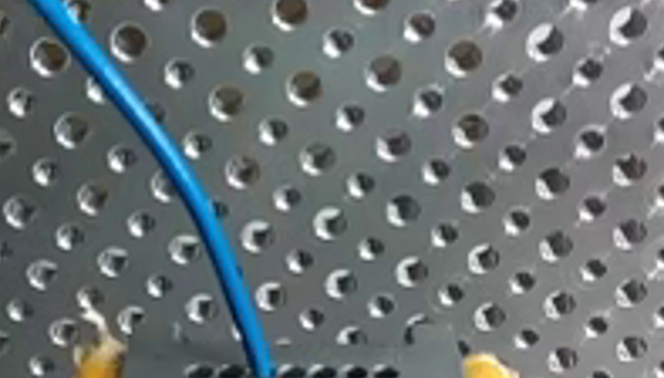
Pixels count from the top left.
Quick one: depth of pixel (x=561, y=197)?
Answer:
10.9 inches
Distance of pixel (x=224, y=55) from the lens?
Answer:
9.8 inches
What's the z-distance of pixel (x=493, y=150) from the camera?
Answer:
10.5 inches
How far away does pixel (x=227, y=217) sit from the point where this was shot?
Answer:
10.7 inches
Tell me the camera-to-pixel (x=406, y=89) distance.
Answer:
10.1 inches
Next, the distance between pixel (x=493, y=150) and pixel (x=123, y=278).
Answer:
4.2 inches
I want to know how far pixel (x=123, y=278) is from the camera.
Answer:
10.9 inches
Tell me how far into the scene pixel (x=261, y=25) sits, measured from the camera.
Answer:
9.7 inches
